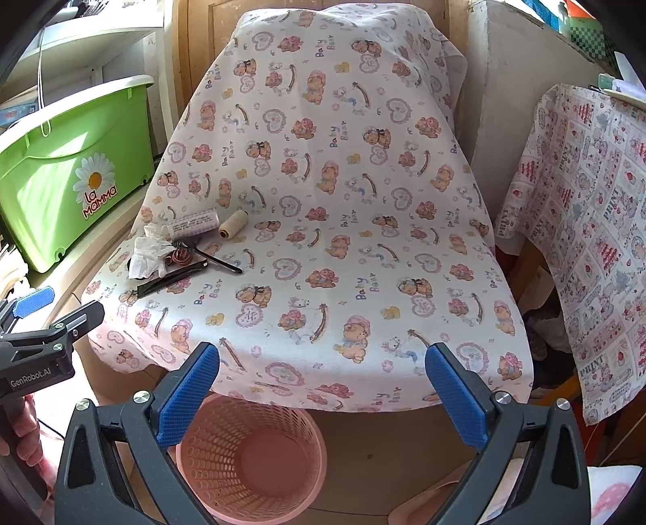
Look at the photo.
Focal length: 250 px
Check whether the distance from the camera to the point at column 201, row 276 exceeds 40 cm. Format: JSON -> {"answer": false}
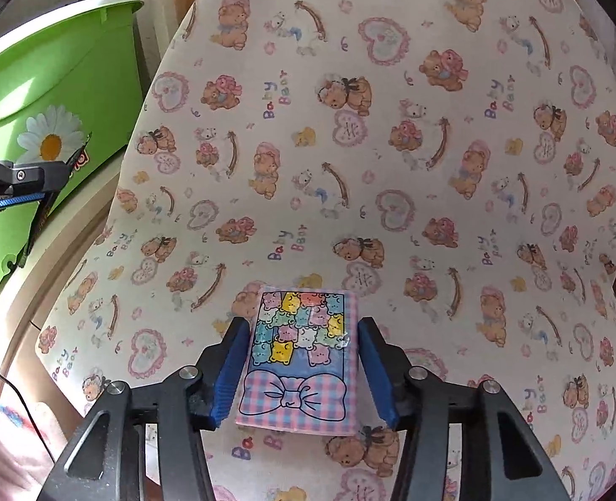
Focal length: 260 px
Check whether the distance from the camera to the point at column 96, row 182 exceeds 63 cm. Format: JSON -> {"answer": false}
